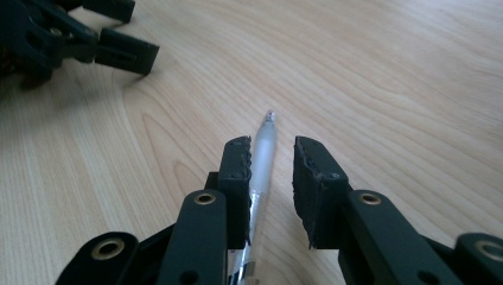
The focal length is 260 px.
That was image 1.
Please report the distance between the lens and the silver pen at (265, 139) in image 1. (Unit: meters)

0.140

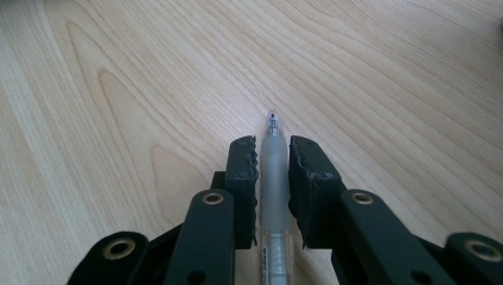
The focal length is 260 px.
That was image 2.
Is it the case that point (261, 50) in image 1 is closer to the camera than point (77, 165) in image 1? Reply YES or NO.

NO

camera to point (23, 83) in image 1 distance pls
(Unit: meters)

0.219

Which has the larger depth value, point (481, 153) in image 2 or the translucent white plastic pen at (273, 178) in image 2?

point (481, 153) in image 2

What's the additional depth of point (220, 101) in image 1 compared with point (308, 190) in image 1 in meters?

0.089

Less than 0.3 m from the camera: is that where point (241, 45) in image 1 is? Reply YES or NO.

YES

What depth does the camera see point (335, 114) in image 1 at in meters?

0.152

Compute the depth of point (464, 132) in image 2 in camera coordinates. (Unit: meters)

0.121

